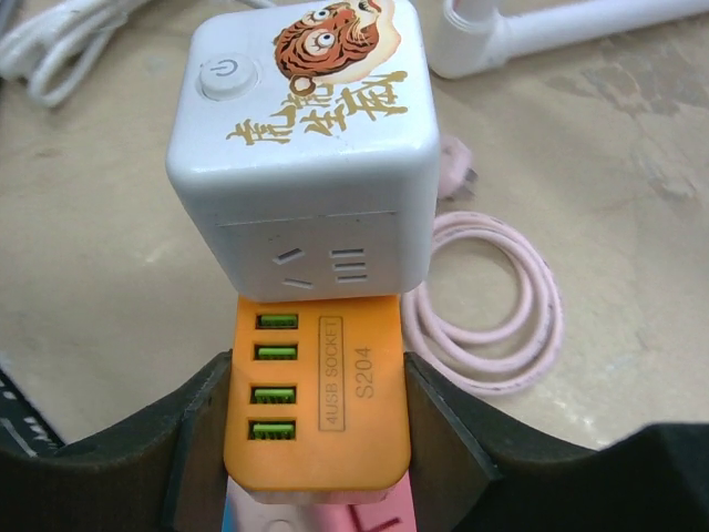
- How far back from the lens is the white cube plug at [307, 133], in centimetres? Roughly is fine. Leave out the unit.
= 9
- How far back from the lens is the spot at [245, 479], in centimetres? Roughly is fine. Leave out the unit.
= 11
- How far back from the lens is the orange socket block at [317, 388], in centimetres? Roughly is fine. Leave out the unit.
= 13
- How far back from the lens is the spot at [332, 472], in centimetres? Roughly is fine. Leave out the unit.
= 12
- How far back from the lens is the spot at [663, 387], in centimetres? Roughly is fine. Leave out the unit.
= 27
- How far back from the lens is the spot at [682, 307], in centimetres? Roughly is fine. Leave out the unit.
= 29
